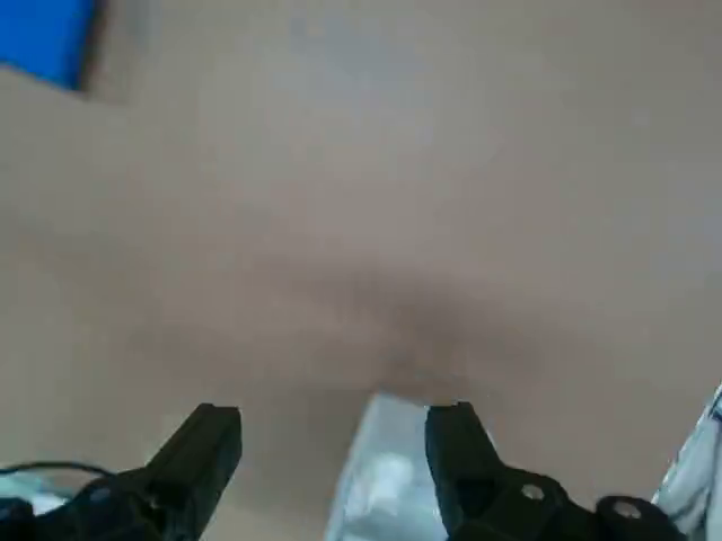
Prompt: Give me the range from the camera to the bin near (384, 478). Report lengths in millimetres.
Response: 407 mm

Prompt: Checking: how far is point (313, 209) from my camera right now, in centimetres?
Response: 45.8 cm

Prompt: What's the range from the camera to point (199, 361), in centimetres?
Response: 50.0 cm

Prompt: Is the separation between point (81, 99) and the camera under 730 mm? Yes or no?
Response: Yes

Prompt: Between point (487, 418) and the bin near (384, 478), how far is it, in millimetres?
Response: 148 mm

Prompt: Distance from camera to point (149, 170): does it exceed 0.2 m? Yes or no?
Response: Yes

